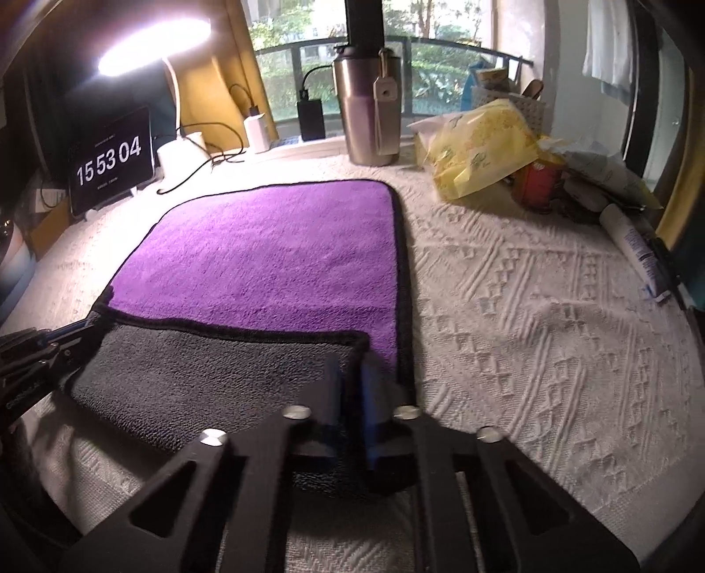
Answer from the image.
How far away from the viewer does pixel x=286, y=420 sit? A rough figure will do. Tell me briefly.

The depth of pixel x=286, y=420 is 7 cm.

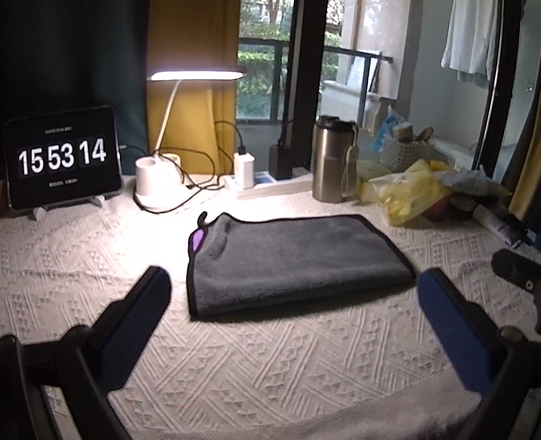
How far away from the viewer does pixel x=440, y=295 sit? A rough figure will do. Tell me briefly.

The depth of pixel x=440, y=295 is 9 cm.

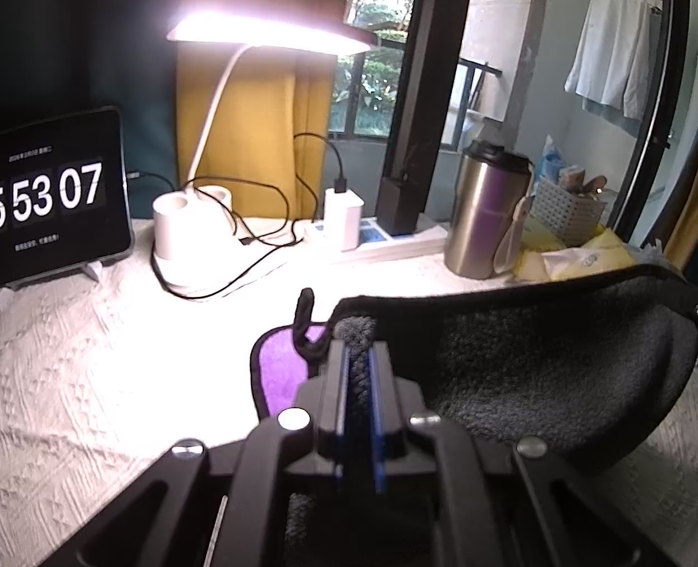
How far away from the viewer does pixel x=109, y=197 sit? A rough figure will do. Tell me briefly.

The depth of pixel x=109, y=197 is 31 cm.

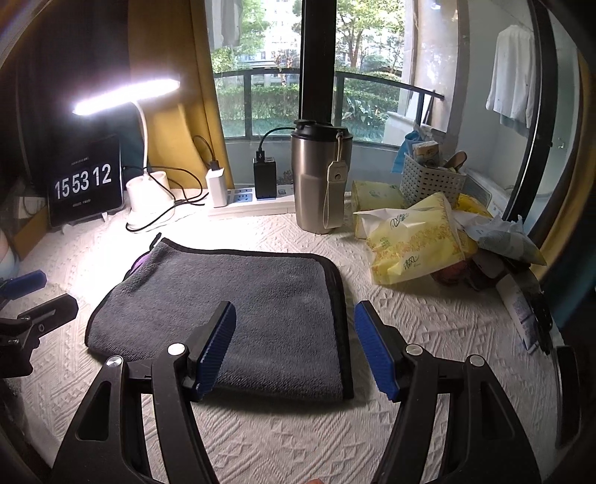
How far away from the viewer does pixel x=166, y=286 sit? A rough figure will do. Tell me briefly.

The depth of pixel x=166, y=286 is 25 cm.

